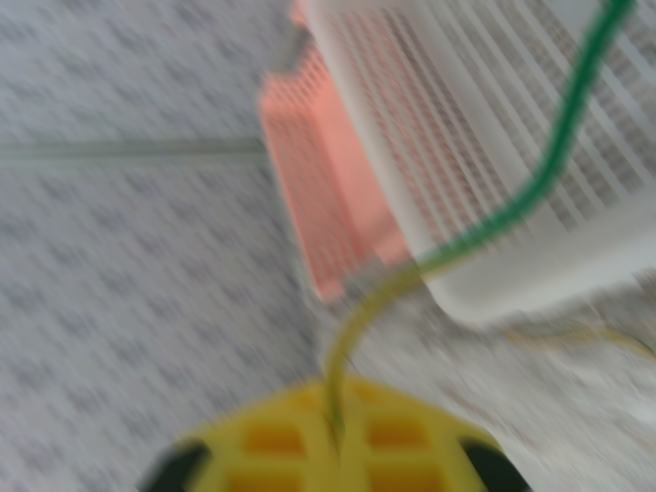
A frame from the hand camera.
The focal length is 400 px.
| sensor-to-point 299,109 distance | 57.3 centimetres |
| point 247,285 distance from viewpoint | 76.6 centimetres |
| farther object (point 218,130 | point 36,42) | point 218,130 |
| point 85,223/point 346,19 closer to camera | point 346,19 |
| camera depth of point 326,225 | 52.3 centimetres |
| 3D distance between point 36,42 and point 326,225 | 41.5 centimetres |
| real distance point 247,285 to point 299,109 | 35.2 centimetres |
